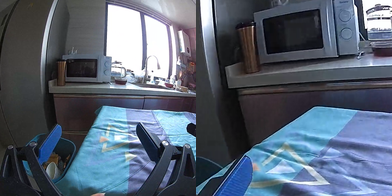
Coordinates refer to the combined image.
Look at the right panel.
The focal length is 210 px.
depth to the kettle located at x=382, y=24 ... 92.8 centimeters.
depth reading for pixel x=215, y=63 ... 73.0 centimeters.
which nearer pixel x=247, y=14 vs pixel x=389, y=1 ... Pixel x=247, y=14.
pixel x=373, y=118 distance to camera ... 42.6 centimeters.
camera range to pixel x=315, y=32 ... 79.8 centimeters.
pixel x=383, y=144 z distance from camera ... 32.6 centimeters.
